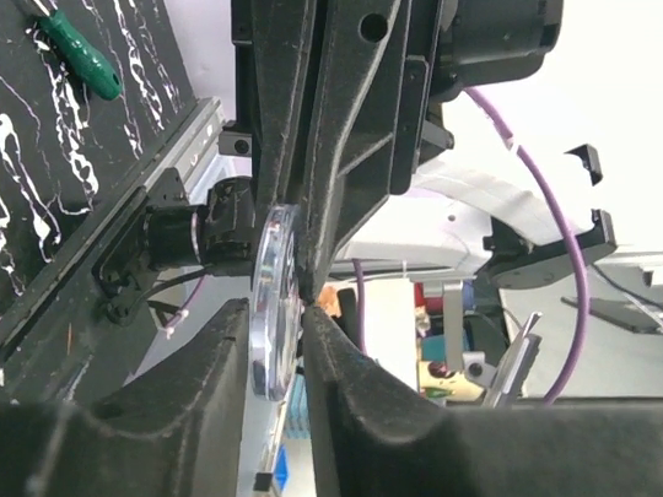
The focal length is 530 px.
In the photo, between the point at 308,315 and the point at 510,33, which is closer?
the point at 308,315

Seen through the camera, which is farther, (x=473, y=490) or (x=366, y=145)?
(x=366, y=145)

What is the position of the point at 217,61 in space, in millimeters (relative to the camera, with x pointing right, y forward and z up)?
(-153, 700, 251)

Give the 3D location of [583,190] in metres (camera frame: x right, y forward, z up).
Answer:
(0.194, 0.429, 0.045)

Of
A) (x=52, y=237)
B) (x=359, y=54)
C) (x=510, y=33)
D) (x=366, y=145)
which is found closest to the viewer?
(x=359, y=54)

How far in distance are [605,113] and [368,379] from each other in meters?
0.722

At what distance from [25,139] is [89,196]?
0.083 metres

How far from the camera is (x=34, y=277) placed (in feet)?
1.210

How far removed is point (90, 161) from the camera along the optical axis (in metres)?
0.447

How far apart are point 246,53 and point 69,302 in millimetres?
305

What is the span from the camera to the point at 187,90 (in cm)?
65.8

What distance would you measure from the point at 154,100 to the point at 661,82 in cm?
60.1

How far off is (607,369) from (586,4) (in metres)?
3.004

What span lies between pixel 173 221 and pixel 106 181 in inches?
2.90

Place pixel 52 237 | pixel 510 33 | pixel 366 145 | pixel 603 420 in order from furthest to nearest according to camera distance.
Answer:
pixel 52 237 > pixel 510 33 > pixel 366 145 > pixel 603 420

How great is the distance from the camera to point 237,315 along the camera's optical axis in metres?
0.125

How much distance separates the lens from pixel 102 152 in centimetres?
46.6

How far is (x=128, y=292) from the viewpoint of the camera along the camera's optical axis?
47.7cm

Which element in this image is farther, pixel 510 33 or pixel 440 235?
pixel 440 235

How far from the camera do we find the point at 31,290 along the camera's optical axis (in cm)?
36.6

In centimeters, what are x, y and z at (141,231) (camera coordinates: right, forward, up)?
(-18.6, 50.4, 1.7)

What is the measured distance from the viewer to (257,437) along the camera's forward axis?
830 millimetres

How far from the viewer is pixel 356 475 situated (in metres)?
0.064
